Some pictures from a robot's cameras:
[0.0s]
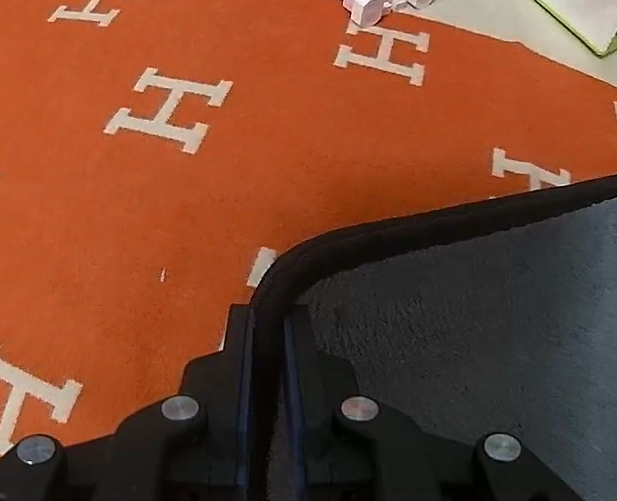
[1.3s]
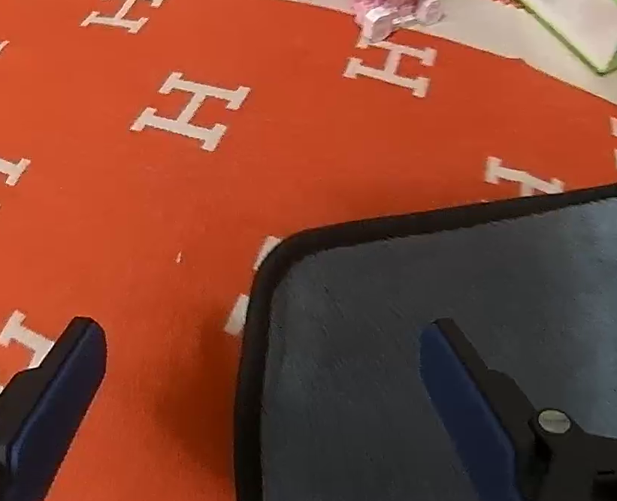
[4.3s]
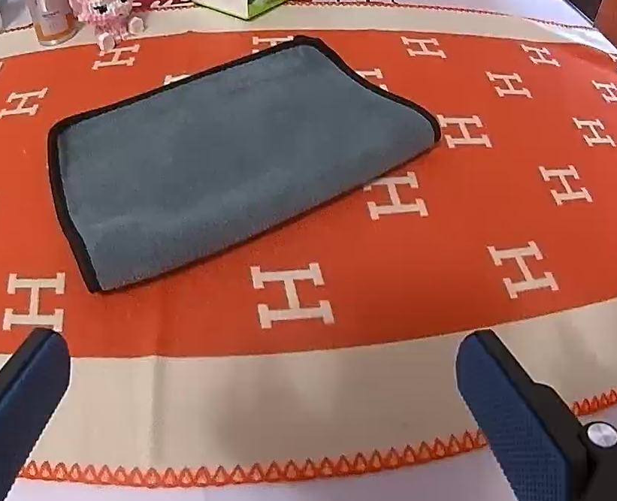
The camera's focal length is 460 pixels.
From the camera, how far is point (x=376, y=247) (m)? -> 0.321 m.
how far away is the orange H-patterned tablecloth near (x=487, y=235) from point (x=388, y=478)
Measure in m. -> 0.193 m.
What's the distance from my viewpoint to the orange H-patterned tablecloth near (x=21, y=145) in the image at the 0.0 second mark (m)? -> 0.183 m.
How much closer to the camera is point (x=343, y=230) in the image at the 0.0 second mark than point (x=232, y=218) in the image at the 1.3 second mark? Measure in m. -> 0.033 m.
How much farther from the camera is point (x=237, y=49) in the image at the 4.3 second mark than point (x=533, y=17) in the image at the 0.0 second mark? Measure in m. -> 0.198 m.
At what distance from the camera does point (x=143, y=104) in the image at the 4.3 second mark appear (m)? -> 0.375 m.
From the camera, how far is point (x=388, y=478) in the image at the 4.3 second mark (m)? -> 0.234 m.
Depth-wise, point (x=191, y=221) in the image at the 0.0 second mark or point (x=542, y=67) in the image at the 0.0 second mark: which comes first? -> Point (x=191, y=221) in the image at the 0.0 second mark.
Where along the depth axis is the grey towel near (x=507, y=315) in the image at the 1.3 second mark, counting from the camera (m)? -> 0.176 m.
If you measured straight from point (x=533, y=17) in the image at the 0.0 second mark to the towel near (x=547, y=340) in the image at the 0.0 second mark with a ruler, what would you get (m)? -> 0.217 m.
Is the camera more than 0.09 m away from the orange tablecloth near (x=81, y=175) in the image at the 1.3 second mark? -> Yes.
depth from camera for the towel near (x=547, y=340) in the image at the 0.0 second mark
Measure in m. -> 0.160 m.
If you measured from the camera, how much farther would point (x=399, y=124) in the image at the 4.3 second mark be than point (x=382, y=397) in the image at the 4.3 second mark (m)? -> 0.100 m.
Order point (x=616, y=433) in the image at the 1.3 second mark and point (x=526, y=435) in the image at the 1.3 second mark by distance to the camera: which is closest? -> Point (x=526, y=435) in the image at the 1.3 second mark.
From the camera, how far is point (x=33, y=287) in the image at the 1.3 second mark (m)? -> 0.174 m.
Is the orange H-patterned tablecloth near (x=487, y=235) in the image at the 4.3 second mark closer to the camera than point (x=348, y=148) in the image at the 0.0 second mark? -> No.
